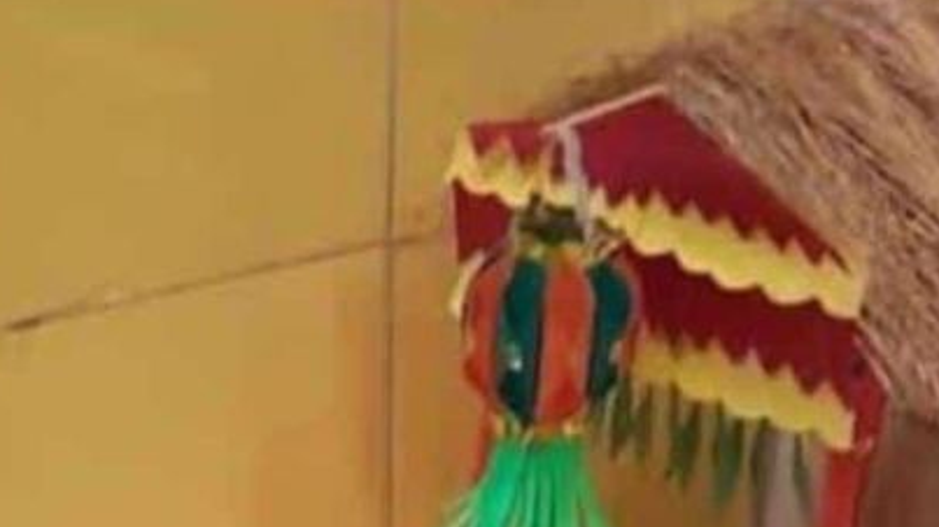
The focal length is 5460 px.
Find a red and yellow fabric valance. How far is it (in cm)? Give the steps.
Pixel: (688, 264)
Edge pixels: (485, 120), (881, 404)
Size in pixels = sqrt((881 - 485)^2 + (404 - 120)^2) = 487 px
True size ≈ 14.7 cm
Depth = focal length * true size / size in pixels = 5460 * 14.7 / 487 = 164.8 cm
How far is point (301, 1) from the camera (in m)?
1.69
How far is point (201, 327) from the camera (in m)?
1.73
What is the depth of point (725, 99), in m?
1.61
